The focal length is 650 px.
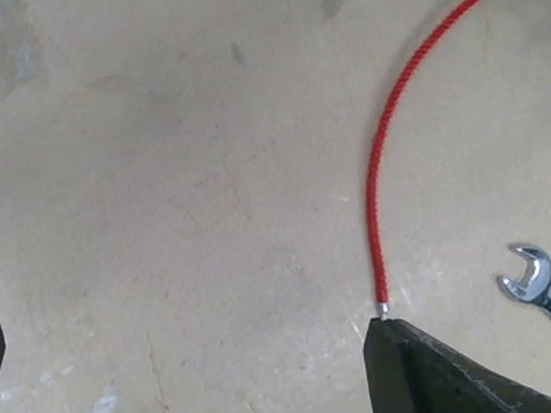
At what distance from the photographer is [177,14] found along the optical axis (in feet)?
1.064

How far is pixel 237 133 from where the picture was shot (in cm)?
33.4

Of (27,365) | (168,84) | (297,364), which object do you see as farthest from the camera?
(297,364)

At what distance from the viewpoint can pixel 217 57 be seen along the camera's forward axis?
0.331 meters

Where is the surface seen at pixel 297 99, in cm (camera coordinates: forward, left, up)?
(34.5, -1.1, 5.6)

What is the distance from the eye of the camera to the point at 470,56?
0.379 meters

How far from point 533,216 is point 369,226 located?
106 millimetres

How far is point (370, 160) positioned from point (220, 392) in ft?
0.484

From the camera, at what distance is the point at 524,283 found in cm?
38.5

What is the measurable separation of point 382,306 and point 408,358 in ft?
0.793

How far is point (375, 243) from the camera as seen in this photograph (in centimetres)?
35.7

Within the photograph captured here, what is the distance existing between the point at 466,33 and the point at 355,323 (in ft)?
0.576

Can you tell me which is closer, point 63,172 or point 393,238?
point 63,172

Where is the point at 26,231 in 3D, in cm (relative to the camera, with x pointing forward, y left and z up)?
(30.0, 12.0, -1.2)

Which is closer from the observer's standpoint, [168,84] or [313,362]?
[168,84]

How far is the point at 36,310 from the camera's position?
0.301 metres

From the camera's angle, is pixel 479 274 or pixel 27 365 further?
pixel 479 274

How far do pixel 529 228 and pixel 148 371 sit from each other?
0.769 ft

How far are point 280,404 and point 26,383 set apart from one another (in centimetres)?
13.1

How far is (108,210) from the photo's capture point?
1.025 ft

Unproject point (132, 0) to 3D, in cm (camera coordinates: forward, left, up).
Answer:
(31.7, 7.1, 10.2)

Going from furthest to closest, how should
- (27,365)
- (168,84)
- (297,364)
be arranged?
(297,364) → (168,84) → (27,365)

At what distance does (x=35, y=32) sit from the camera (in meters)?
0.302
